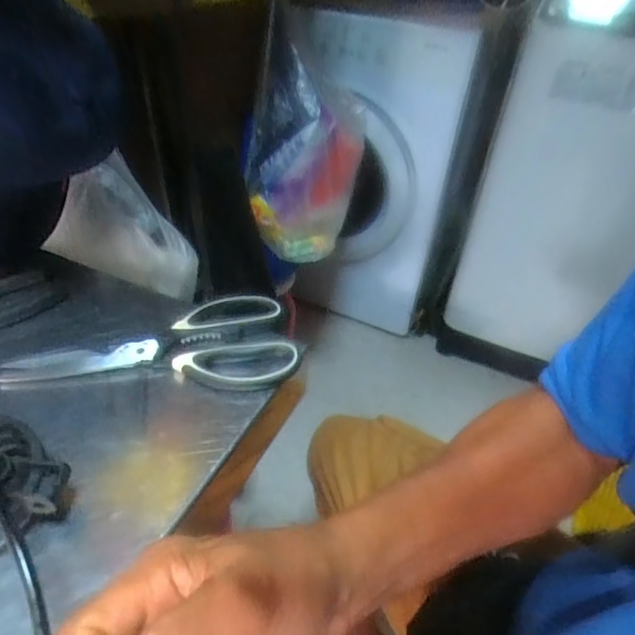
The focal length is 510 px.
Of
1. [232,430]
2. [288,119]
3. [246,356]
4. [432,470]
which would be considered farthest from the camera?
[288,119]

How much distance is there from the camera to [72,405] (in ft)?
1.077

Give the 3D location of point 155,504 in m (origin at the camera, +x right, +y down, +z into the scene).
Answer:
(-0.089, 0.103, 0.280)

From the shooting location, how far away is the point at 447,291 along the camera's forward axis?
1.377 meters

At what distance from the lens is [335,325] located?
4.841ft

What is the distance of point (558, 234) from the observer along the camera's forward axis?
3.786ft

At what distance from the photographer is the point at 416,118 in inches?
46.89

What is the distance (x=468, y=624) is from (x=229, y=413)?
9.37 inches

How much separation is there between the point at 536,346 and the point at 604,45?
0.691 meters

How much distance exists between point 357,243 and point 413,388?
0.415m

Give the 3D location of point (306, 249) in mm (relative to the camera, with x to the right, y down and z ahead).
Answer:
(-19, -120, 892)

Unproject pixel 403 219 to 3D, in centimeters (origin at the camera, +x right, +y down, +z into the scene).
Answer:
(22.9, -26.0, 134.6)

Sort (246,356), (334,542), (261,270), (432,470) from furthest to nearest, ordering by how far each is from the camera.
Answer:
(261,270) > (246,356) > (432,470) > (334,542)

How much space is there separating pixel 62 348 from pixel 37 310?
0.054 metres

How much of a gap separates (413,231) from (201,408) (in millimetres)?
1160

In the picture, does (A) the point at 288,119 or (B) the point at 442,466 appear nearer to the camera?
(B) the point at 442,466

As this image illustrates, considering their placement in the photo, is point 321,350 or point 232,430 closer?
point 232,430

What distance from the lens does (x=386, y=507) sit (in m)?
0.262

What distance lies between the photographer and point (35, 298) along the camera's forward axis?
0.403m

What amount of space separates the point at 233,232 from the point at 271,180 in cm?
12.9

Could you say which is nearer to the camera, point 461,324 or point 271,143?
point 271,143

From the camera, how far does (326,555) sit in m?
0.227

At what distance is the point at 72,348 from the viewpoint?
365 mm
